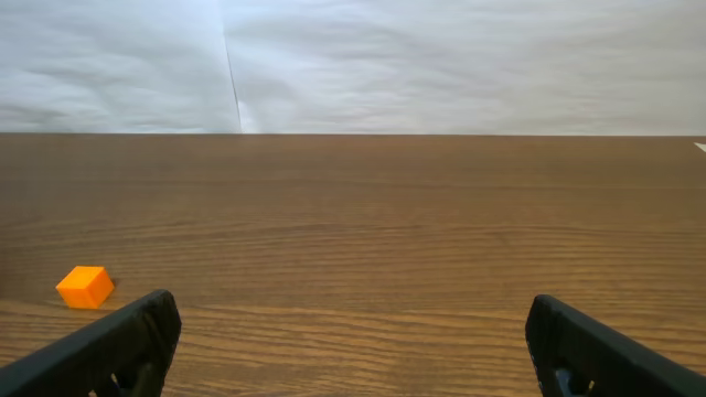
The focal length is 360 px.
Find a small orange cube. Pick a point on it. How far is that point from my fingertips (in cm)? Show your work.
Where the fingertips would meet: pixel (352, 313), depth ≈ 9.9 cm
Small orange cube: pixel (84, 288), depth ≈ 30.6 cm
Forward = object depth − fingertip depth = 30.6 − 9.9 = 20.7 cm
Right of the fingertips ≈ -22.8 cm
Down from the fingertips ≈ 4.3 cm
Total distance = √(forward² + right² + down²) = √(20.7² + (-22.8)² + 4.3²) = 31.1 cm
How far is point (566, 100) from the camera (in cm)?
58.9
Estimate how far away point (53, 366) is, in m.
0.063
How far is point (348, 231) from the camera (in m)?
0.410
